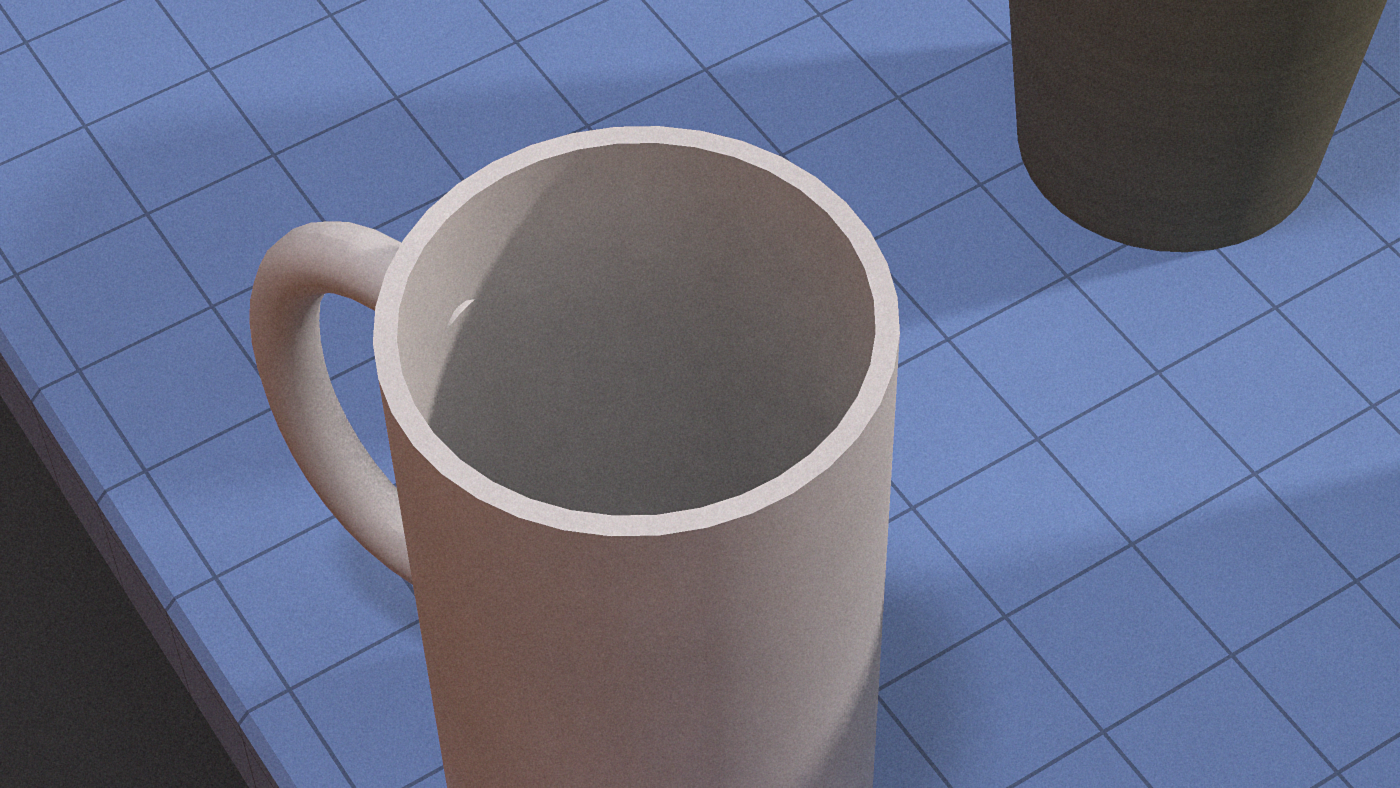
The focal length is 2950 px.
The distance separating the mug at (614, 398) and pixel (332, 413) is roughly 4 centimeters.
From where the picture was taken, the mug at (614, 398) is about 43 centimeters away.
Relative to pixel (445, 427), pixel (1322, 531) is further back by 8 centimeters.
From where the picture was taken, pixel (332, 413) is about 44 centimeters away.
